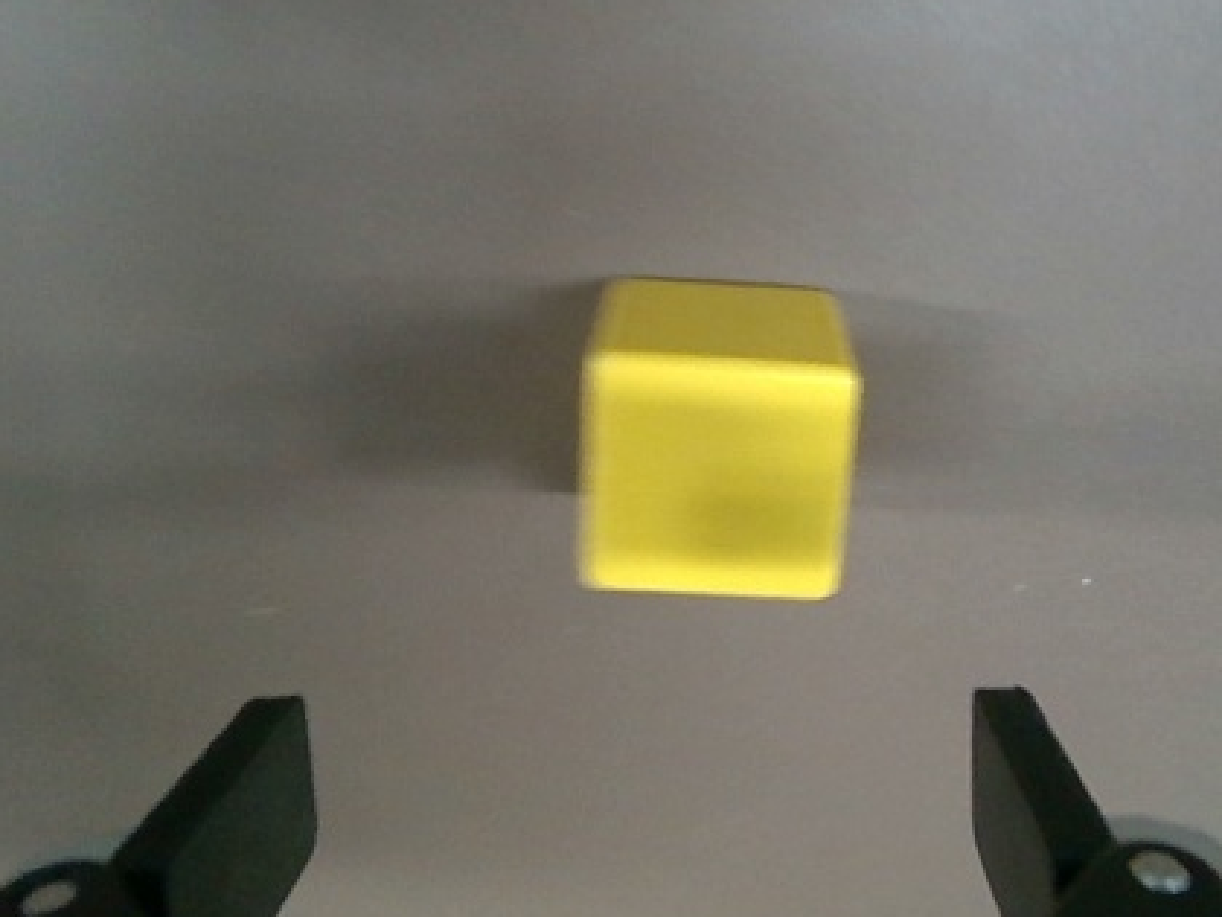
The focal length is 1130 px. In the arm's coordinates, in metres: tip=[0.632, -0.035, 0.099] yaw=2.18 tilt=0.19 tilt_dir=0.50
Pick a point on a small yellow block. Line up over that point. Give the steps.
Small yellow block: pixel (720, 388)
Where the gripper would land: (663, 533)
Error right in the image ≈ 0.011 m
Error up in the image ≈ 0.029 m
Image right, in the arm's axes = (cos(yaw), sin(yaw)) = (cos(2.18), sin(2.18)) = (-0.572, 0.820)
Image up, in the arm's axes = (-sin(yaw), cos(yaw)) = (-0.820, -0.572)
Move = error right × image right + error up × image up = 0.011 × (-0.572, 0.820) + 0.029 × (-0.820, -0.572) = (-0.030, -0.008) m
New position = tip + move = (0.632, -0.035) + (-0.030, -0.008) = (0.602, -0.043) m
Distance to move = √((-0.030)² + (-0.008)²) = 0.031 m
Lined up before moving (within 0.02 m)? 0.031 ≥ 0.02, so no
